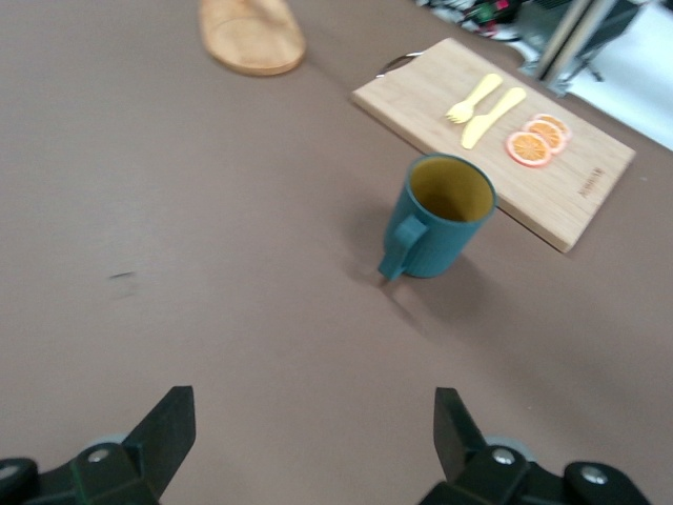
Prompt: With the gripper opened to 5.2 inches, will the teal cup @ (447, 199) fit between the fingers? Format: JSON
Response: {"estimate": true}

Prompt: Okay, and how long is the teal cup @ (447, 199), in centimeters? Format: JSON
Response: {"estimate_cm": 11.8}

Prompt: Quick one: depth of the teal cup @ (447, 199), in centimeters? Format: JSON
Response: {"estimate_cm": 39.8}

